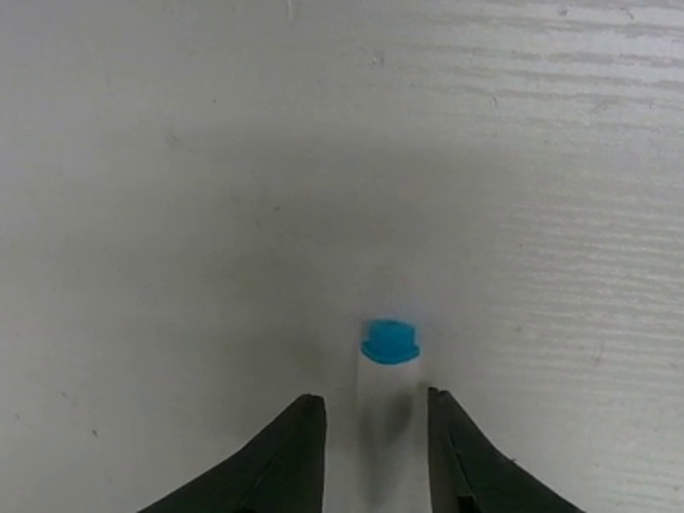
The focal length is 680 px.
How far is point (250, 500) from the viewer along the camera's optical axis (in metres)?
0.09

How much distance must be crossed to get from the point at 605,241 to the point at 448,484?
0.07 meters

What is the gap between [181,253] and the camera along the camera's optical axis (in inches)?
6.13

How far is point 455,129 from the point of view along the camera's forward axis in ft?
0.46

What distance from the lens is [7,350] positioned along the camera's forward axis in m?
0.17

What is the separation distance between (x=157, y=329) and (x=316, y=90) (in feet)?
0.21

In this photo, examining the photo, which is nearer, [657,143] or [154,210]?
[657,143]

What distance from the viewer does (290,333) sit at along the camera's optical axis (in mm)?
155

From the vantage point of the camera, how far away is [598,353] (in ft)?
0.47

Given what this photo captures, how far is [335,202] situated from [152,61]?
48 mm

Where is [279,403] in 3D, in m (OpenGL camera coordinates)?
(-0.014, -0.034, -0.158)

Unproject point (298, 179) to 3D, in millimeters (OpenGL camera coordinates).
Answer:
(-9, 16, -148)

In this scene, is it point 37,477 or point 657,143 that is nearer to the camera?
point 657,143

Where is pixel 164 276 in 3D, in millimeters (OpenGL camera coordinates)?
(-40, -5, -157)

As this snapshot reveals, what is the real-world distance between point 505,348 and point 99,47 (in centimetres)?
10.7

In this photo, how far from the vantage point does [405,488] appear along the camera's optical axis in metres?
0.16

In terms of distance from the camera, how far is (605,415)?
0.14 m

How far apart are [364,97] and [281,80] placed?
0.02m

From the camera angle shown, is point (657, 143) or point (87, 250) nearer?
point (657, 143)

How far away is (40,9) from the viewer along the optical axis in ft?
0.50
